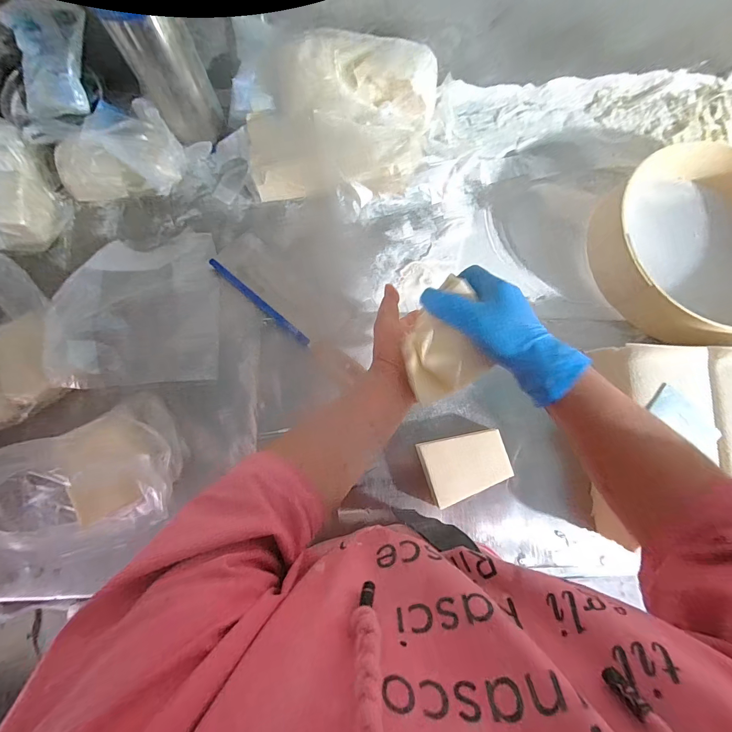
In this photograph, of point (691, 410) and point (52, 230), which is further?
point (52, 230)

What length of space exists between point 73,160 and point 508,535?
32.26 inches

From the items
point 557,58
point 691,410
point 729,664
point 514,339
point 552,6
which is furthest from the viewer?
point 557,58

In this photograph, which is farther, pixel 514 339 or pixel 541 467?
pixel 541 467

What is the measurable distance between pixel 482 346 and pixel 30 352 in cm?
59.2

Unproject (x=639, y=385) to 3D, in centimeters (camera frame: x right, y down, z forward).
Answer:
(34.3, 2.4, 44.6)

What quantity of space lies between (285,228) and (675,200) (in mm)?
657

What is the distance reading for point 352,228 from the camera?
0.573 metres

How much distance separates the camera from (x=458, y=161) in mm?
569

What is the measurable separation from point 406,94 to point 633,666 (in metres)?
0.669

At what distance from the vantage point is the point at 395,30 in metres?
0.525

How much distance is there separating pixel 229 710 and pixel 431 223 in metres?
0.599

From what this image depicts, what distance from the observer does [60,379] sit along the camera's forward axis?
46.2 centimetres

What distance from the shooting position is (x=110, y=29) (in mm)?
416

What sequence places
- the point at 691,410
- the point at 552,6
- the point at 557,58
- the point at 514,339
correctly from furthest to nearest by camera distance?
the point at 557,58 → the point at 552,6 → the point at 691,410 → the point at 514,339

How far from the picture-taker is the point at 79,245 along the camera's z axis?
57.0 centimetres

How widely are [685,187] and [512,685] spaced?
771mm

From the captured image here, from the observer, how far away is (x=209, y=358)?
52.8 centimetres

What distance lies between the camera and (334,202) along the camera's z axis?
0.565 m

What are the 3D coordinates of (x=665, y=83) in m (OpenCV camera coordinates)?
(0.518, -0.488, 0.614)

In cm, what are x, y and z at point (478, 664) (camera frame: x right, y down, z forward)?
(5.3, 14.1, 16.7)

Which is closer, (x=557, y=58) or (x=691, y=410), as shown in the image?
(x=691, y=410)

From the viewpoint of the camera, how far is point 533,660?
6.30 inches
